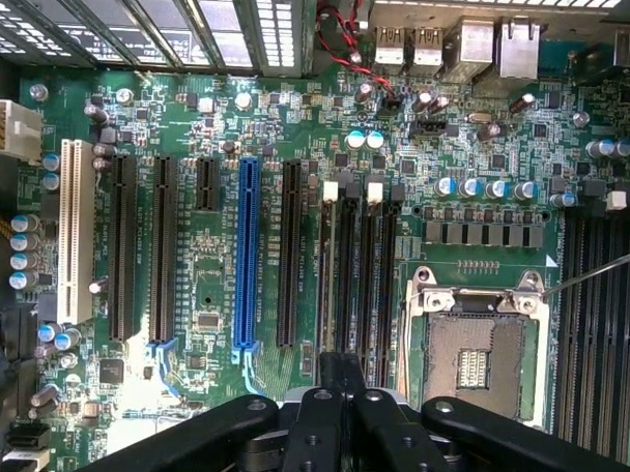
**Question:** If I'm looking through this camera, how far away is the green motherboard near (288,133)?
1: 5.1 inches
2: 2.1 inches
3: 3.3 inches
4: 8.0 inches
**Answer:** 4

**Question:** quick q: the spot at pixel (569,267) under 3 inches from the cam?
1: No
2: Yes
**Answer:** 1

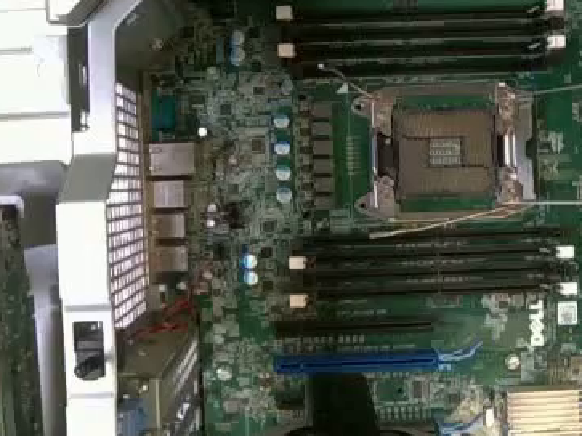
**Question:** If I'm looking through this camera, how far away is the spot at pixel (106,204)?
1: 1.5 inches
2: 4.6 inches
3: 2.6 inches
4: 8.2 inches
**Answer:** 4

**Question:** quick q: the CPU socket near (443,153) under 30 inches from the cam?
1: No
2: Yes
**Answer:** 2

